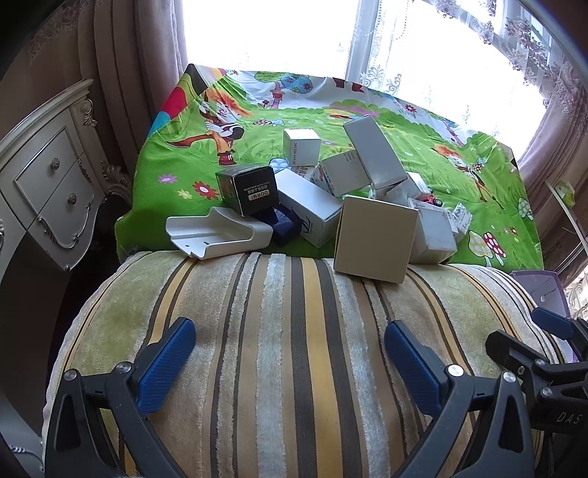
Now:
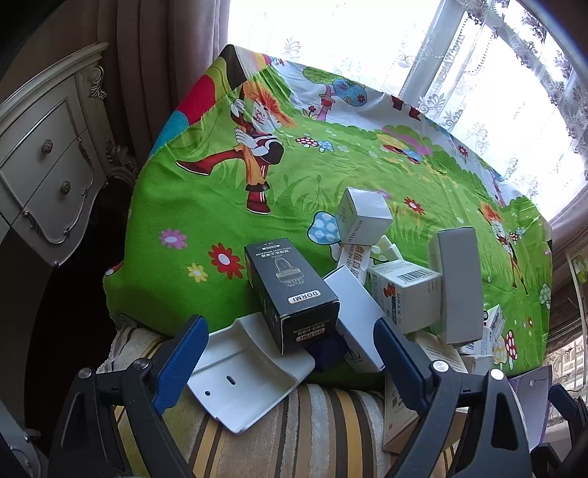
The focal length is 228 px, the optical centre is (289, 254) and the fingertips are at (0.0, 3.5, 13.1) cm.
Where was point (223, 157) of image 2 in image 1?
[198, 138]
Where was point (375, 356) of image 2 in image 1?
[317, 210]
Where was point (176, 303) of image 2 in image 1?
[170, 211]
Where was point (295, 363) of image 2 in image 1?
[254, 224]
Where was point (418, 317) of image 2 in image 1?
[347, 182]
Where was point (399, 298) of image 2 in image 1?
[325, 171]
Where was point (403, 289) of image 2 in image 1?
[325, 162]
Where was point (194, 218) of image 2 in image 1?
[181, 168]
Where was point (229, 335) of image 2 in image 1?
[207, 222]
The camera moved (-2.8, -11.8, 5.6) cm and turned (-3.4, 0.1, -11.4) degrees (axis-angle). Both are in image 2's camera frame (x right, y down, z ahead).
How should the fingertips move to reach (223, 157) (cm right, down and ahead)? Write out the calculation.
Match in image 1: (198, 138)
Lens distortion: too large to triangulate
Estimated depth: about 24.6 cm
Right of the camera: about -8.0 cm
Down from the camera: about -11.7 cm
Offset = (right, down, depth) - fingertips = (-8.0, -11.7, 24.6) - (0.0, 3.5, 13.1) = (-8.0, -15.2, 11.5) cm
Between the fingers? no
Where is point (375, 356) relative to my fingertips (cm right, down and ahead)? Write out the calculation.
Match in image 1: (317, 210)
Lens distortion: too large to triangulate
Estimated depth: about 14.4 cm
Right of the camera: about 6.2 cm
Down from the camera: about 7.4 cm
Offset = (right, down, depth) - fingertips = (6.2, 7.4, 14.4) - (0.0, 3.5, 13.1) = (6.2, 3.9, 1.3) cm
Between the fingers? no
